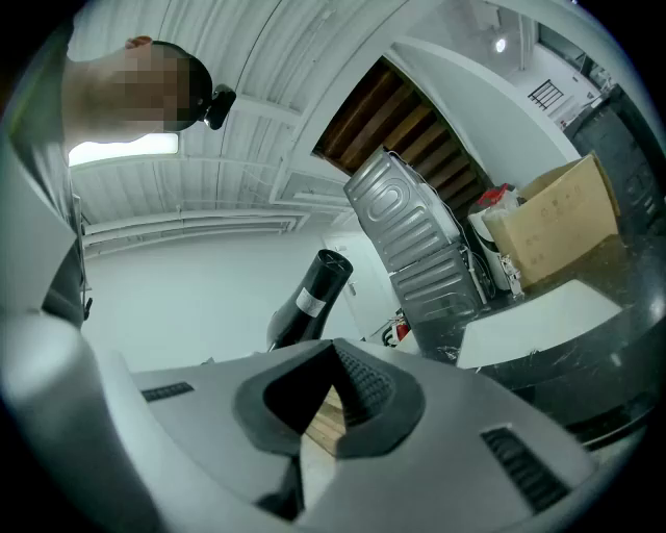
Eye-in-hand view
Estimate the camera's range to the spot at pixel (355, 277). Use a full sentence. The distance between the lens and the spot at pixel (355, 277) is 10.3 ft.
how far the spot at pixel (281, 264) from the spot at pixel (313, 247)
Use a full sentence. A string stretched from the spot at pixel (281, 264) to the spot at pixel (313, 247) would measure 2.5 ft.
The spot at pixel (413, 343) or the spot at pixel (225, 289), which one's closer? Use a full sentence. Comparing the spot at pixel (225, 289) and the spot at pixel (413, 343), the smaller distance from the camera belongs to the spot at pixel (413, 343).
